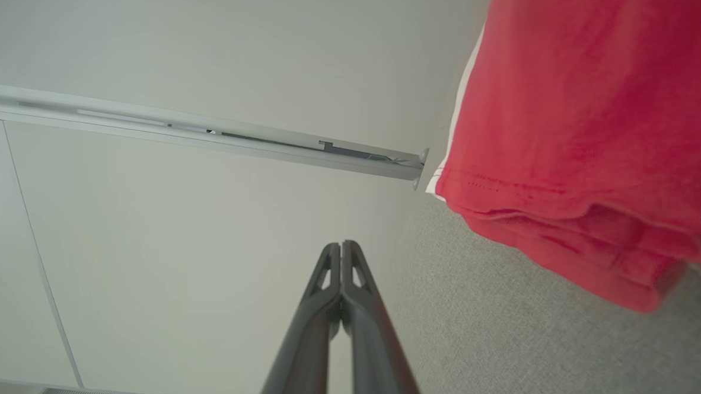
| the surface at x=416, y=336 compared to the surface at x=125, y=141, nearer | The surface at x=416, y=336. |
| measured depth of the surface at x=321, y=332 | 0.068m. |
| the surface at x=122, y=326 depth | 0.812m. |
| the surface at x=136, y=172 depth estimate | 0.656m. |
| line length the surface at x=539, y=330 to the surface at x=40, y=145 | 0.935m. |
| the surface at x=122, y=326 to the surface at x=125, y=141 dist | 0.572m. |
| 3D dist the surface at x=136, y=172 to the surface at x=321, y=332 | 0.775m. |
